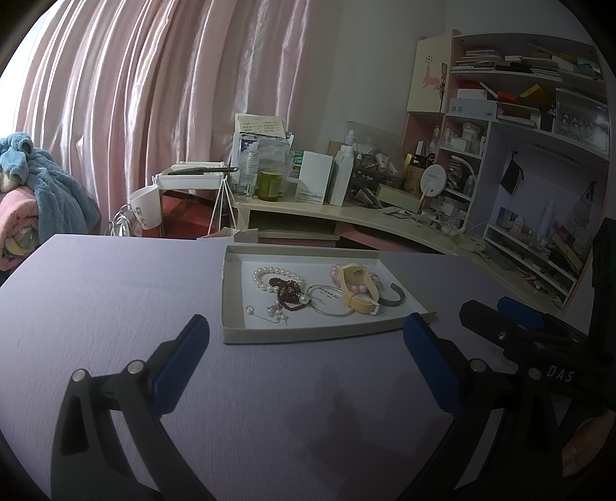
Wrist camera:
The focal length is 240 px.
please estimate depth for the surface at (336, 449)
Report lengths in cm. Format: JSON {"estimate_cm": 14.7}
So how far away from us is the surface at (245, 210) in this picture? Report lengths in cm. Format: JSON {"estimate_cm": 71.6}
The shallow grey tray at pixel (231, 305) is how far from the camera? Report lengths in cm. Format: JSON {"estimate_cm": 28.9}
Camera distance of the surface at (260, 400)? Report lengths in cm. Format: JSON {"estimate_cm": 18.3}
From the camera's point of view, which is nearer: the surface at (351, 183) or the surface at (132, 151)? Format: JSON {"estimate": "surface at (132, 151)"}
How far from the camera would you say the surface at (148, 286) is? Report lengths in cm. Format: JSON {"estimate_cm": 28.1}
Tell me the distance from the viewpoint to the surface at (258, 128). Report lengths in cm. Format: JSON {"estimate_cm": 79.7}
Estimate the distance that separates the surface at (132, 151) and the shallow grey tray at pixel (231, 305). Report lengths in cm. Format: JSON {"estimate_cm": 91.5}
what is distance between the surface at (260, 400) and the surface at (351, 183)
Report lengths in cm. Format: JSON {"estimate_cm": 102.8}
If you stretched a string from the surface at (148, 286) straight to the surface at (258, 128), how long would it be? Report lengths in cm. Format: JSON {"estimate_cm": 73.3}
